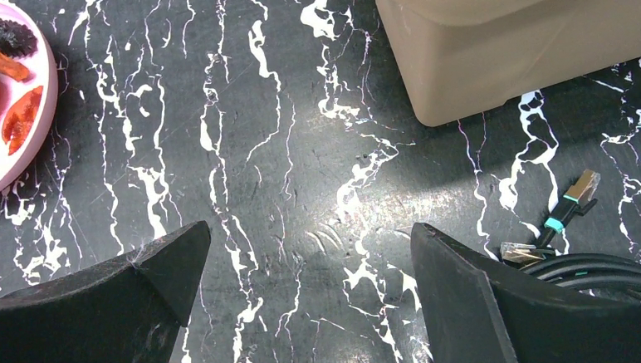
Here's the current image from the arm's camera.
<question>How much further from the lens than the point at (443, 18) is the point at (350, 282)?
1) 0.143 m
2) 0.287 m
3) 0.071 m
4) 0.575 m</question>
<answer>1)</answer>
<question>Distance from the point at (443, 18) to the point at (570, 262)?
1) 0.106 m
2) 0.449 m
3) 0.171 m
4) 0.277 m</question>
<answer>3)</answer>
<question>How far from the camera would you say the point at (565, 18) is?
1) 0.144 m
2) 0.088 m</question>
<answer>1)</answer>
<question>Now find how far the point at (565, 18) is from the point at (350, 282).
1) 0.185 m
2) 0.388 m</question>
<answer>1)</answer>
<question>How far off is the point at (349, 353) from whoever took this picture?
1) 0.150 m
2) 0.096 m
3) 0.367 m
4) 0.235 m</question>
<answer>4)</answer>
<question>Quick one: the point at (570, 262) or the point at (247, 228), which is farther out from the camera?
1) the point at (570, 262)
2) the point at (247, 228)</question>
<answer>2)</answer>
